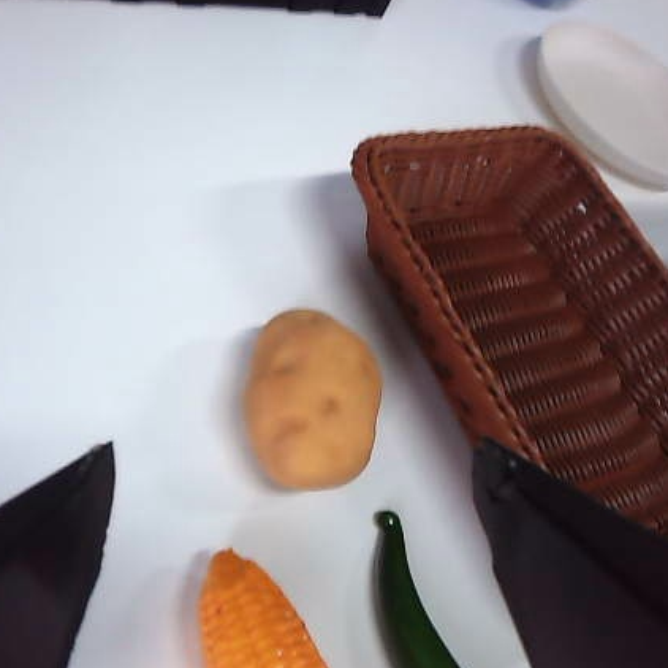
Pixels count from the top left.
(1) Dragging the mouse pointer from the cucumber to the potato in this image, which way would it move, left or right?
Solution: Left
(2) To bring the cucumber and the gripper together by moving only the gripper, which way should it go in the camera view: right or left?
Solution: Right
